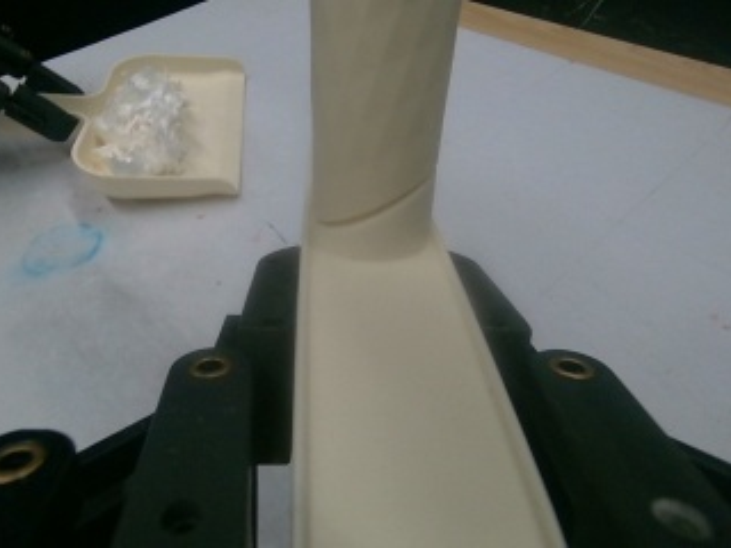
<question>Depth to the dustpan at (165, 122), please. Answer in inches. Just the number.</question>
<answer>12.8</answer>
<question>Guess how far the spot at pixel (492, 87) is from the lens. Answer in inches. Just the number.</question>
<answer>15.3</answer>
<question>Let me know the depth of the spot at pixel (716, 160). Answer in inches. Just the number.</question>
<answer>12.4</answer>
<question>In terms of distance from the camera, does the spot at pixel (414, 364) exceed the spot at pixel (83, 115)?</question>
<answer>No</answer>
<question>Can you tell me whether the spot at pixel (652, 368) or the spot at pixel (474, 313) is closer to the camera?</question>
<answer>spot at pixel (474, 313)</answer>
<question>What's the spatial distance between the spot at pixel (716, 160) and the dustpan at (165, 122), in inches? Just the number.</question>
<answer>13.6</answer>
